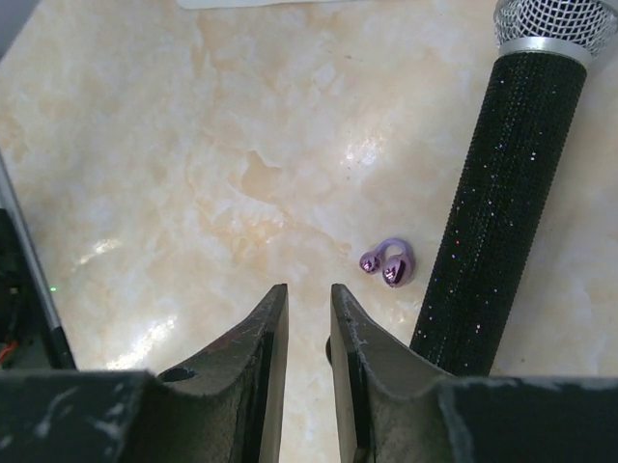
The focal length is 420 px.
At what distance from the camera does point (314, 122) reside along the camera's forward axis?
0.27 metres

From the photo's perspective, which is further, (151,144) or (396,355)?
(151,144)

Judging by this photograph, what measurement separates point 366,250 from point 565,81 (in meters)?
0.13

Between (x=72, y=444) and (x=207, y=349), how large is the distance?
0.194 feet

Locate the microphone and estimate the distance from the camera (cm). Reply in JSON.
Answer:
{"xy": [501, 203], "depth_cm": 17.7}

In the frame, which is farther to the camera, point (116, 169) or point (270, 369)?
point (116, 169)

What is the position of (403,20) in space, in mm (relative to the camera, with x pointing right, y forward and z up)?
(55, 244, 124)

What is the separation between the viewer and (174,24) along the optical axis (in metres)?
0.34

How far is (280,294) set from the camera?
131 mm

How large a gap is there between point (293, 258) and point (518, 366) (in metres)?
0.14

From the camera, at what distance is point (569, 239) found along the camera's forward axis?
19.7 cm

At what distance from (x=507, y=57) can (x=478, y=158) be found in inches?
1.78

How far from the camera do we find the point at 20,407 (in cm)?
3.2

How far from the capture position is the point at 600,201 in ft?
0.63

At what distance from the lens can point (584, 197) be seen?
0.640ft

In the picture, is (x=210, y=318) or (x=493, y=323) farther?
(x=210, y=318)

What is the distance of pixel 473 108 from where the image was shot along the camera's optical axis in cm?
22.2

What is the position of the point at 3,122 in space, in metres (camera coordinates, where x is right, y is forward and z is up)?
(-0.327, 0.452, 0.116)
